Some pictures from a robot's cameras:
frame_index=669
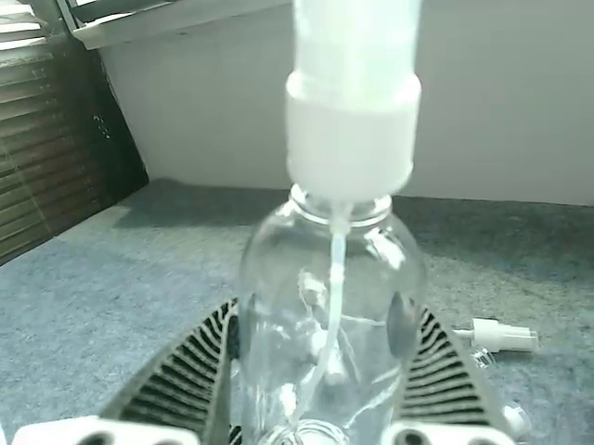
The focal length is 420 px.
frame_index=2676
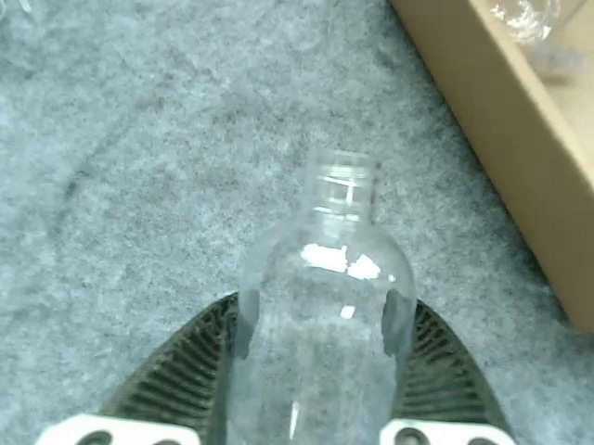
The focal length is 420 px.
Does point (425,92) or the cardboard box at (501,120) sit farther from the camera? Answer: Point (425,92)
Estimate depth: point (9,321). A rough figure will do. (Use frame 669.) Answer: 45 centimeters
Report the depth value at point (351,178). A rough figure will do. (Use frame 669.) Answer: 7 centimeters
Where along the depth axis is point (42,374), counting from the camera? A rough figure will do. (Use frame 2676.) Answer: 13 centimeters
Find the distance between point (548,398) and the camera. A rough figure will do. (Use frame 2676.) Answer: 13 centimeters
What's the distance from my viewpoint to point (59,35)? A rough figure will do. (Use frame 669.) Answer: 63 centimeters
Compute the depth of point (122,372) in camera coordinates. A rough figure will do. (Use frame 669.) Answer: 35 centimeters
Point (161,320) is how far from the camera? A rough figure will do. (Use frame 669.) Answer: 40 centimeters
